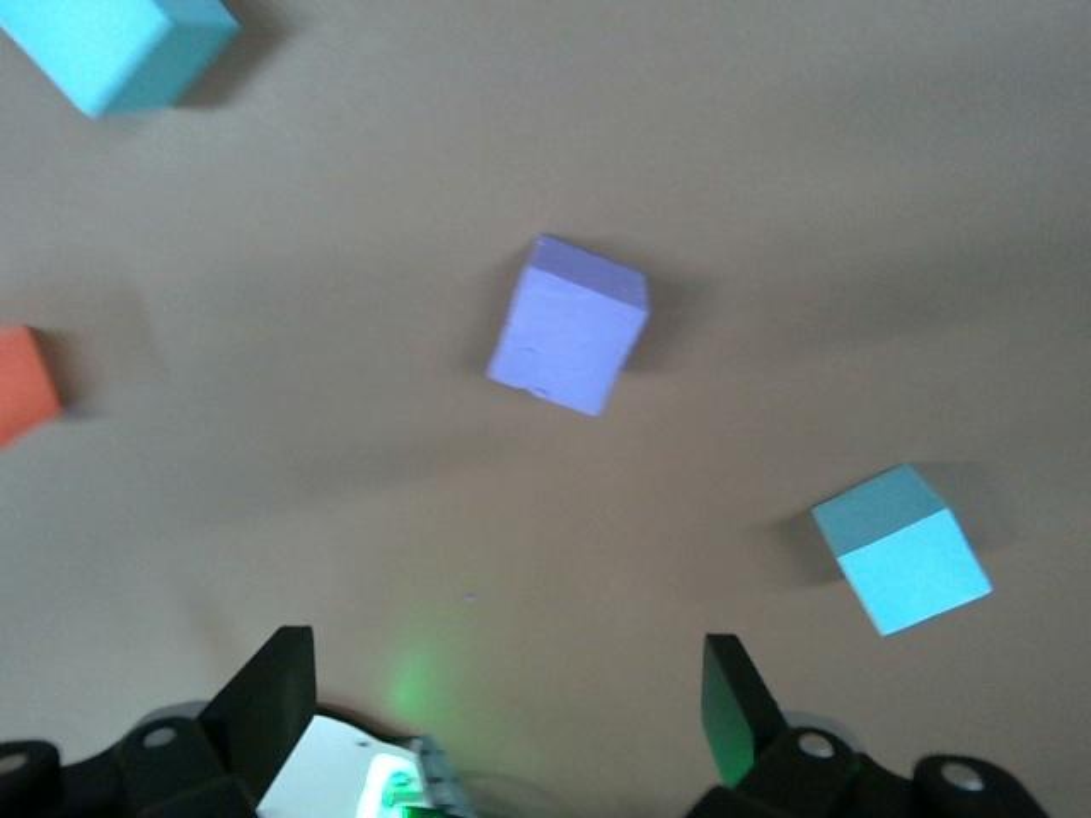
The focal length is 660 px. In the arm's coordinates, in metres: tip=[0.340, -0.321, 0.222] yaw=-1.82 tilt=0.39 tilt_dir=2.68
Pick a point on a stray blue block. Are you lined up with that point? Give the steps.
Stray blue block: at (120, 55)
Going straight down, the gripper lands at: (560, 380)
Error right in the picture ≈ -0.175 m
Error up in the picture ≈ 0.142 m
Picture right, in the arm's axes = (cos(yaw), sin(yaw)) = (cos(-1.82), sin(-1.82)) = (-0.247, -0.969)
Picture up, in the arm's axes = (-sin(yaw), cos(yaw)) = (0.969, -0.247)
Move = error right · picture right + error up · picture up = -0.175 · (-0.247, -0.969) + 0.142 · (0.969, -0.247) = (0.181, 0.135) m
Target = tip + move = (0.340, -0.321) + (0.181, 0.135) = (0.521, -0.186) m
Distance to move = √(0.181² + 0.135²) = 0.226 m
Lined up (within 0.02 m)? 0.226 ≥ 0.02, so no
